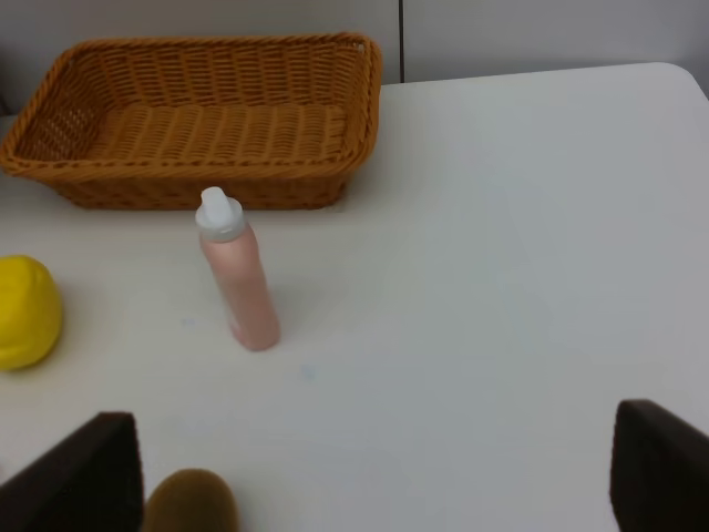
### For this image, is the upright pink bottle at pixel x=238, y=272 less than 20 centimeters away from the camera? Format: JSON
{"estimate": false}

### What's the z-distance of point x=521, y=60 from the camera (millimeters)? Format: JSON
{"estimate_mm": 691}

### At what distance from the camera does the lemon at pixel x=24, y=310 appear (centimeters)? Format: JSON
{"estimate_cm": 43.6}

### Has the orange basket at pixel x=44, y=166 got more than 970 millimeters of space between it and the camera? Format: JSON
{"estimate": false}

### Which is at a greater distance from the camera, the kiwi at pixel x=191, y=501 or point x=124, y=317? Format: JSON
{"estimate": "point x=124, y=317"}

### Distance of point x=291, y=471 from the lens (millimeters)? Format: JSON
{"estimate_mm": 401}

